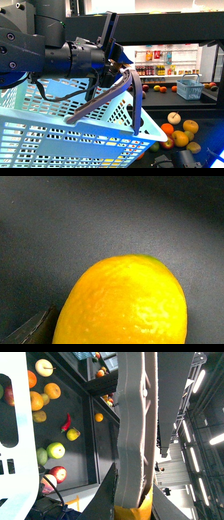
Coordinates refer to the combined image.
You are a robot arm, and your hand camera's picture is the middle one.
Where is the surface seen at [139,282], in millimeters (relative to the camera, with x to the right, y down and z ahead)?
(10, 8, 78)

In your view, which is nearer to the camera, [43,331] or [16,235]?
[43,331]

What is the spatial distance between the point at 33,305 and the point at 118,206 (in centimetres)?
8.6

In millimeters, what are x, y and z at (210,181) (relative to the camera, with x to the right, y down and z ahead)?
(74, -59, 156)

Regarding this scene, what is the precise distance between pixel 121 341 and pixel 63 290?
7.7 cm

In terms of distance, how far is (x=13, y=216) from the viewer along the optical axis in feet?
0.482

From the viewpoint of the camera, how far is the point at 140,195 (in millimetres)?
153

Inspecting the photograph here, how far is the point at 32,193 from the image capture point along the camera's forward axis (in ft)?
0.494

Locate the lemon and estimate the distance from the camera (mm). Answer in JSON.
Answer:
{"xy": [119, 326], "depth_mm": 71}

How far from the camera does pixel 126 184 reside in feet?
0.506

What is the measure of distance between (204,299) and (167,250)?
0.135 ft

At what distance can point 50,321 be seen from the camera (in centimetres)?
9.1

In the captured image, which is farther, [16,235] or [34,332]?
[16,235]

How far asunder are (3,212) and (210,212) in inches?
5.70

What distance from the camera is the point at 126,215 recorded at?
0.150 meters

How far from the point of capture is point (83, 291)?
0.082 metres

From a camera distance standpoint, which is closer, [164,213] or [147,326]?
[147,326]

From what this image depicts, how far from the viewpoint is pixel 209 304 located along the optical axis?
13.8cm
